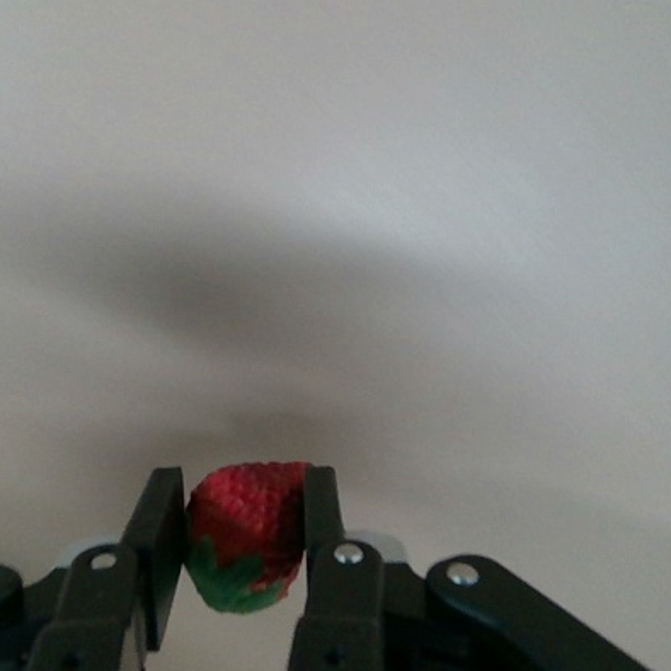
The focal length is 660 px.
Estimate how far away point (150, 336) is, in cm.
23.4
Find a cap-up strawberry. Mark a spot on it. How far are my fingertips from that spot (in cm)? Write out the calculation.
Where the fingertips would meet: at (243, 504), depth ≈ 16.4 cm
Cap-up strawberry: at (246, 521), depth ≈ 14.3 cm
Forward = object depth - fingertip depth = 14.3 - 16.4 = -2.1 cm
Right of the fingertips ≈ 0.2 cm
Down from the fingertips ≈ -0.4 cm
Total distance = sqrt(forward^2 + right^2 + down^2) = sqrt((-2.1)^2 + 0.2^2 + (-0.4)^2) = 2.1 cm
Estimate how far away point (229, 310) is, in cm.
23.0
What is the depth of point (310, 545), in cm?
12.5
